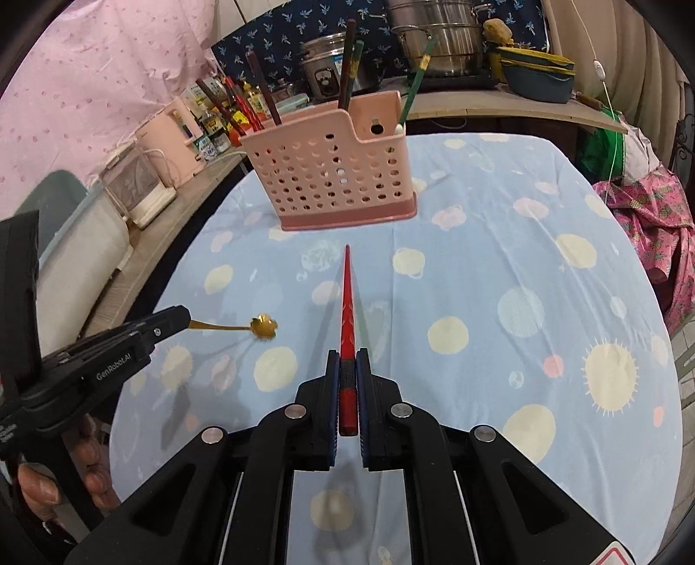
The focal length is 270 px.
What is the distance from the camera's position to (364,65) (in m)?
0.674

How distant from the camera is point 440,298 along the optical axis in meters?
0.232

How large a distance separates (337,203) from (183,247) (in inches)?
13.91

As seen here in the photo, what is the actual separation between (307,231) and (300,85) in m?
0.959

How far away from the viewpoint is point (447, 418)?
0.559ft

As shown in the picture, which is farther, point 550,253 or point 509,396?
point 550,253

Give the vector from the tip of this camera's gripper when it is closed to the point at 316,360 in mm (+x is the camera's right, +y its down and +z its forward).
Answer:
(-30, 24, 102)

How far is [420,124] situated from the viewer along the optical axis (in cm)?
54.3

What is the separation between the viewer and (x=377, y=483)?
0.156 meters

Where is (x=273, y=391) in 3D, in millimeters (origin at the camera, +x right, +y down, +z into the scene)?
(-68, 89, 224)

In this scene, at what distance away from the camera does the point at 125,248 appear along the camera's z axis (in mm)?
431

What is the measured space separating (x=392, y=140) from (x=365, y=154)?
3.3 centimetres

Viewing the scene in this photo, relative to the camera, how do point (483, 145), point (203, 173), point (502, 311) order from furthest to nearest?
1. point (203, 173)
2. point (483, 145)
3. point (502, 311)

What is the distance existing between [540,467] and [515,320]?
12.4cm

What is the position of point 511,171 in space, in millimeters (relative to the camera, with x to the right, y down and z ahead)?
(242, -180, 319)

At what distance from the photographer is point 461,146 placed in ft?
1.292

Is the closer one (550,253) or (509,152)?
(550,253)

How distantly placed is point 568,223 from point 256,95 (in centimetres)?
116.2

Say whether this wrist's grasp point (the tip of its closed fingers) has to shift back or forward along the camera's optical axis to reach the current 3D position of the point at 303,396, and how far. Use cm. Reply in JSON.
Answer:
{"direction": "back", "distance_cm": 4.3}

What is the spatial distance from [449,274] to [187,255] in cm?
42.8

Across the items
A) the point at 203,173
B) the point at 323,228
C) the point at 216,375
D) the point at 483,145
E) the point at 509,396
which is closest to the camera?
the point at 509,396

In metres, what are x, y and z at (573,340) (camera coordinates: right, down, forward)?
(0.188, 0.041, 0.165)

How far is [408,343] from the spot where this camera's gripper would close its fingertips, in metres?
0.099

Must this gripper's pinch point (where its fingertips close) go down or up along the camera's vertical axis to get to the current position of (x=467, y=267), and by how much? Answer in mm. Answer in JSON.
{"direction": "up", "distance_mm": 61}

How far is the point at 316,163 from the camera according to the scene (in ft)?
0.887

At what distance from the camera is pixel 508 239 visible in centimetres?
24.6

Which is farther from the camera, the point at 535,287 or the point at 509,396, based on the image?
the point at 535,287
